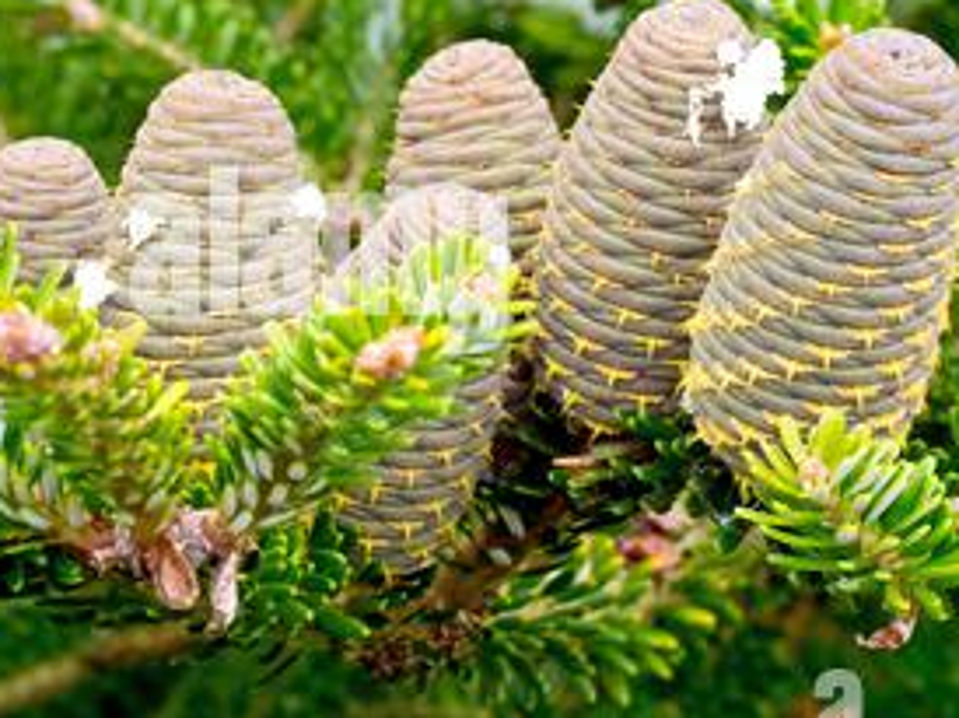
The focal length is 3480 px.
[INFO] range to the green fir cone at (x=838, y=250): 0.428 m
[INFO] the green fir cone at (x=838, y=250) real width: 0.028 m
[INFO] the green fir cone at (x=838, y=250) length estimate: 0.058 m
